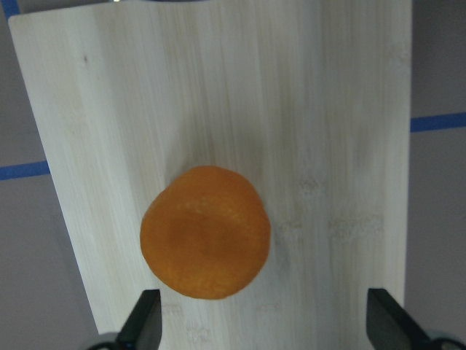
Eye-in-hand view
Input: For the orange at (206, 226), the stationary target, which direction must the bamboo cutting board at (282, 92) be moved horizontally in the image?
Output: left
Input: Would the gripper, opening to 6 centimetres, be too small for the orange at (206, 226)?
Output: yes
